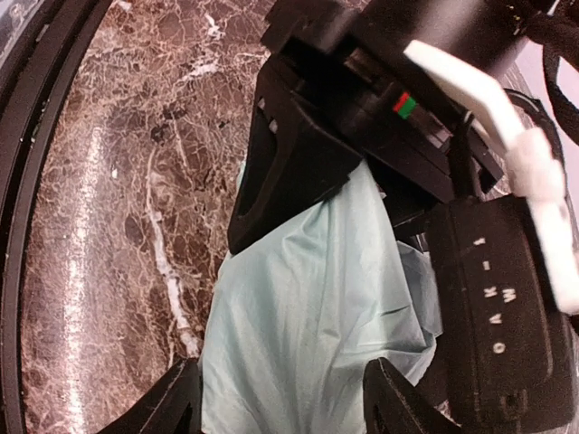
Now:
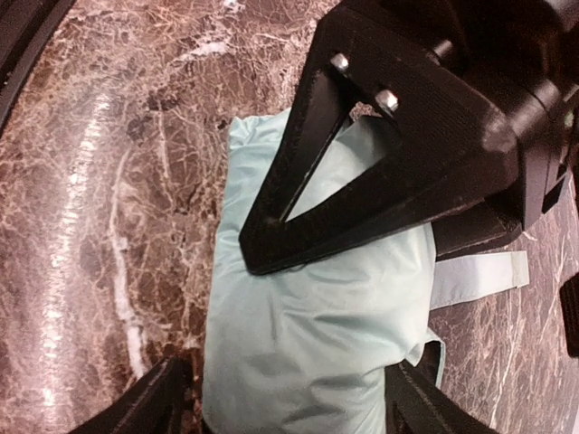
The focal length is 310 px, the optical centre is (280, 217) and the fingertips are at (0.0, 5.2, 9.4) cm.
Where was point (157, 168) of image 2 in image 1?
[178, 160]
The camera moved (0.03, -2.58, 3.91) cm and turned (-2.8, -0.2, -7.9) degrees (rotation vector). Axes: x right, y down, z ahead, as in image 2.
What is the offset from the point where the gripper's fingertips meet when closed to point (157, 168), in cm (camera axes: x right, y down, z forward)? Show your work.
In image 1: (178, 160)
Lens distortion: small
Corrected for the turn = (178, 160) rotated by (2.8, 0.2, 7.9) degrees = (188, 131)
Disparity in y = 131 - 168 = -37 px
Pixels from centre = 131 - 217 = -86 px
Depth = (focal length * move down - pixels from centre * move ahead) / disparity = (310 * (-2.58) - (-86) * 3.91) / (-37) = (-799.8 - (-336.26)) / (-37) = -463.54 / (-37) = 12.5 cm
Right of the camera: about -5.3 cm
Down from the camera: about -2.1 cm
From the fingertips = (right, down, depth) - fingertips = (-5.3, -2.1, 12.5) - (0.0, 5.2, 9.4) = (-5.3, -7.3, 3.1) cm
Is that point where the fingertips would close? no
